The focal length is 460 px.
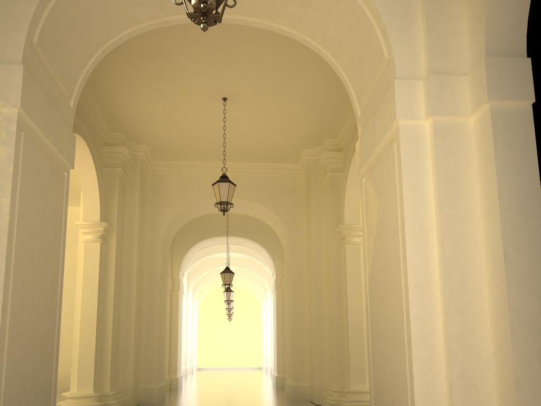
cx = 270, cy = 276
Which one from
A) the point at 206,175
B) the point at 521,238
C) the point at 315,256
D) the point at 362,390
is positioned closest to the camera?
the point at 521,238

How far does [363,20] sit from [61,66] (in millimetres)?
3379

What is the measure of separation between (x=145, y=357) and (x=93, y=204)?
4.21 meters

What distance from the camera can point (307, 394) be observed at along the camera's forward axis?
487 inches

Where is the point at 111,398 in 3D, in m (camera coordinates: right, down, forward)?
(-3.57, 2.73, 10.41)

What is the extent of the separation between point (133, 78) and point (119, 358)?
623 cm

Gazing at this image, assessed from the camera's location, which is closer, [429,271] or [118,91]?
[429,271]

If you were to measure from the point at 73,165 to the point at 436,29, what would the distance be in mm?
4329

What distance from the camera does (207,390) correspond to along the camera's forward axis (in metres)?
16.1

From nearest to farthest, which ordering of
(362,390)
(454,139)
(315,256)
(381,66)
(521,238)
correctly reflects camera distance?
(521,238) → (454,139) → (381,66) → (362,390) → (315,256)

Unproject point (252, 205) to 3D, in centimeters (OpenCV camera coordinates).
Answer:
(-53, -208, 1349)

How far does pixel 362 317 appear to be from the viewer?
10.7m

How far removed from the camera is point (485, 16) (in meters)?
4.29

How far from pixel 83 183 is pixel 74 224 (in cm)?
749

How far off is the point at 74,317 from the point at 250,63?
665 centimetres

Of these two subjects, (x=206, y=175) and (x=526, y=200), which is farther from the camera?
(x=206, y=175)

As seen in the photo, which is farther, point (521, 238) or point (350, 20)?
point (350, 20)

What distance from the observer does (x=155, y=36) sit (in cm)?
779

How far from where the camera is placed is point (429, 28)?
463 centimetres

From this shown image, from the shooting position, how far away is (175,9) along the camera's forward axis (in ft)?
19.0

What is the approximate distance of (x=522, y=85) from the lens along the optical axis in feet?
13.8

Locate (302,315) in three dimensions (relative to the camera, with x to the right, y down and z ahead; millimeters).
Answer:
(881, 1059, 12746)

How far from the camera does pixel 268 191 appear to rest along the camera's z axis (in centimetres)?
1322
